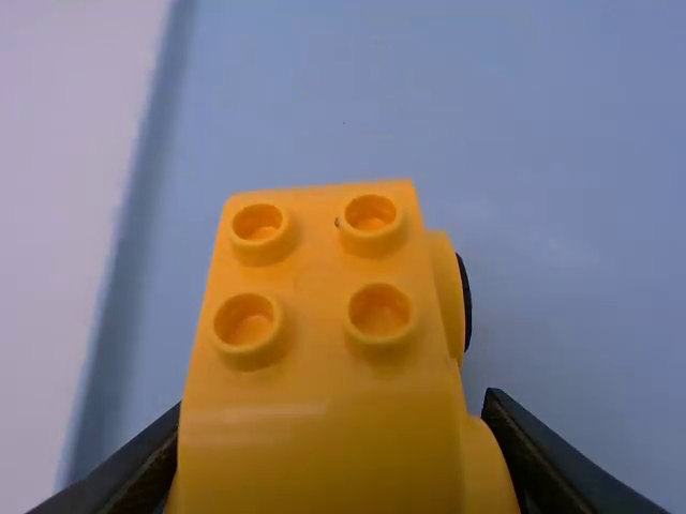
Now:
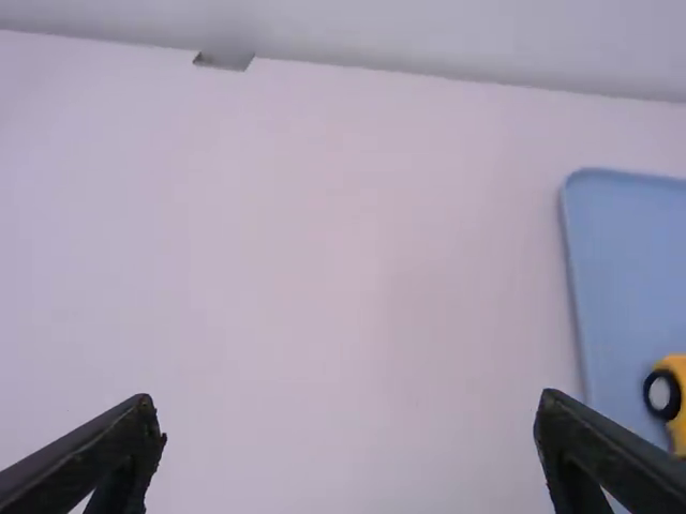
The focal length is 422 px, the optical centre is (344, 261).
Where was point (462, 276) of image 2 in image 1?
out of view
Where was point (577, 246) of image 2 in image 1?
[190, 50]
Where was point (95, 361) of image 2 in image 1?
out of view
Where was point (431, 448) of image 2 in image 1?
out of view
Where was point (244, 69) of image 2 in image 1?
out of view
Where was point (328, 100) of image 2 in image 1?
out of view
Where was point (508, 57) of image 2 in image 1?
out of view
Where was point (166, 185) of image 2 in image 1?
out of view
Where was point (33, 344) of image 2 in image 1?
out of view
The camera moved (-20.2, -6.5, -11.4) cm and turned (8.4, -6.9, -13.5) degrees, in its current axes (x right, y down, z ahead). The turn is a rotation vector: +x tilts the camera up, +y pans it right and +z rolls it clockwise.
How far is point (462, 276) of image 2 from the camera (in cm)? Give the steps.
Same point in image 1: out of view, so can't triangulate
Estimated depth ~ 30.4 cm
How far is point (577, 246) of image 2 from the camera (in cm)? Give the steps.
Same point in image 1: (190, 50)
Lens distortion: small
Corrected for the turn = (190, 50) rotated by (-8.4, 6.9, 13.5) degrees = (294, 106)
Parallax in x = 294 - 577 = -283 px
Pixels from centre = 294 - 344 = -50 px
Depth = (focal length * move right - pixels from centre * move ahead) / parallax = (422 * (-20.2) - (-50) * (-11.4)) / (-283) = (-8524.4 - 570) / (-283) = -9094.4 / (-283) = 32.1 cm
